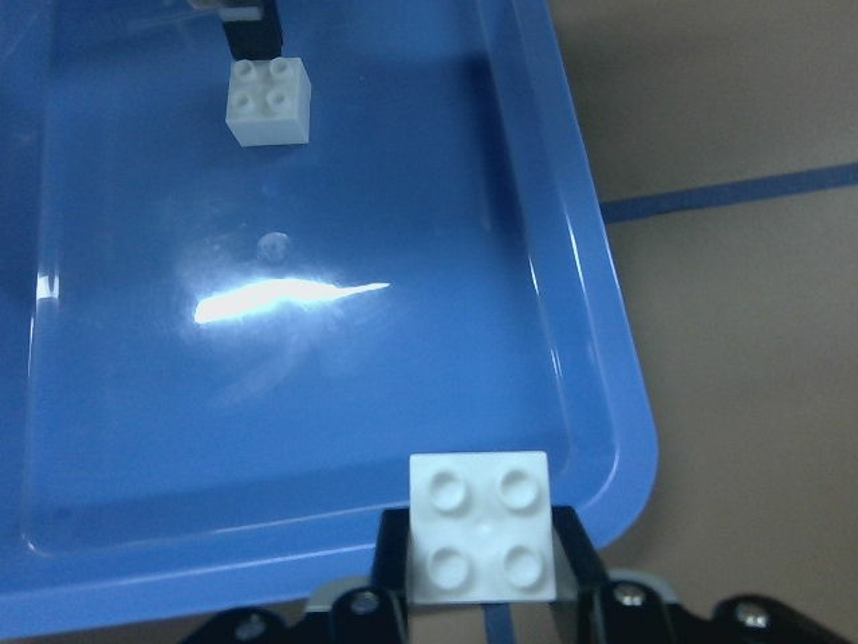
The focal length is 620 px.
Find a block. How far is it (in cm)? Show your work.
Position in the image: (480, 544)
Edge pixels: (477, 452), (482, 601)
Size in pixels = √((482 - 477)² + (601 - 452)²) = 149 px
Actual size ≈ 3.1 cm
Distance = focal length × actual size / size in pixels = 620 × 3.1 / 149 = 12.9 cm
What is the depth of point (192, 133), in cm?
29.4
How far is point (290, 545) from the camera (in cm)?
21.4
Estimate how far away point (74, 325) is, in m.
0.269
